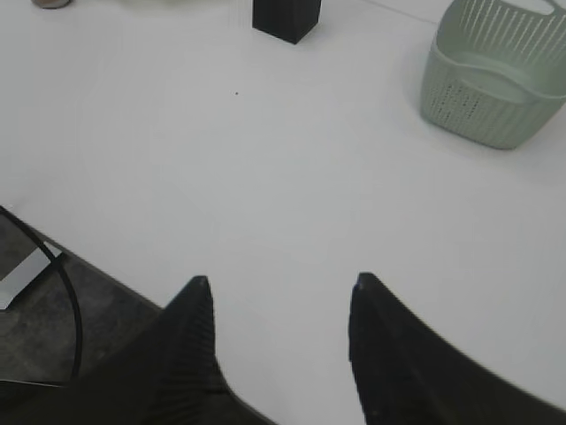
Prompt: left or right for the basket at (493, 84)
Response: Right

Prompt: Tool tip moves 0.55 meters along its heading. Still short of the basket afterwards? Yes or no?
Response: No

